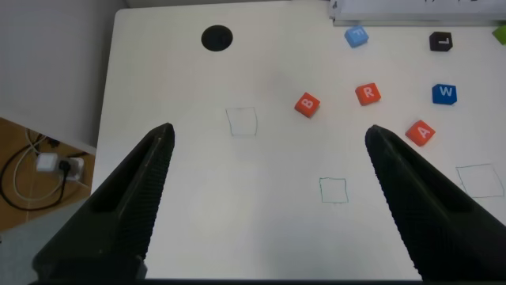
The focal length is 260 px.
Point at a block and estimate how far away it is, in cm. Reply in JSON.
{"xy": [420, 132], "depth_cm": 39.8}
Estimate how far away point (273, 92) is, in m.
0.441
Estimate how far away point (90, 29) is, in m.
0.449
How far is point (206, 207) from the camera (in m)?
0.387
